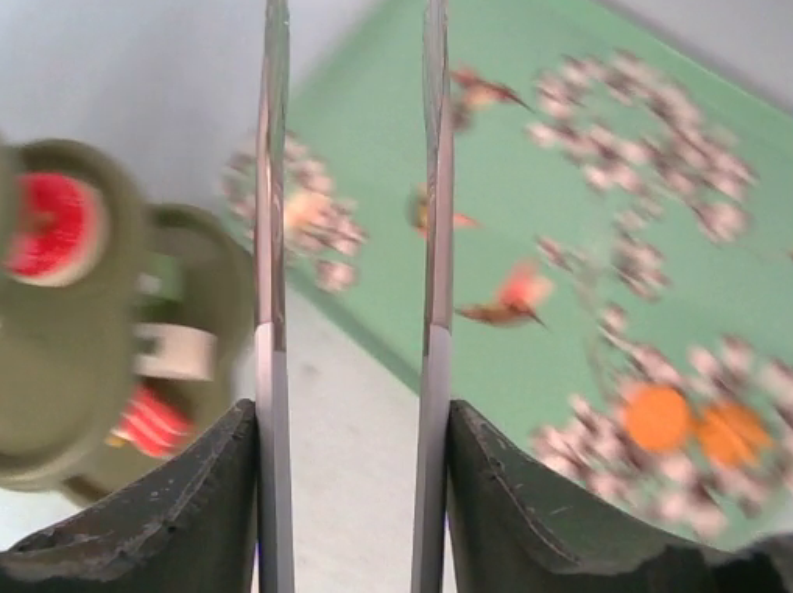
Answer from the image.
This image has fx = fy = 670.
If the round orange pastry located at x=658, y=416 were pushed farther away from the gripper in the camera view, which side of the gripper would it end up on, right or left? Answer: right
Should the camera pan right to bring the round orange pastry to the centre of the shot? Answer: yes
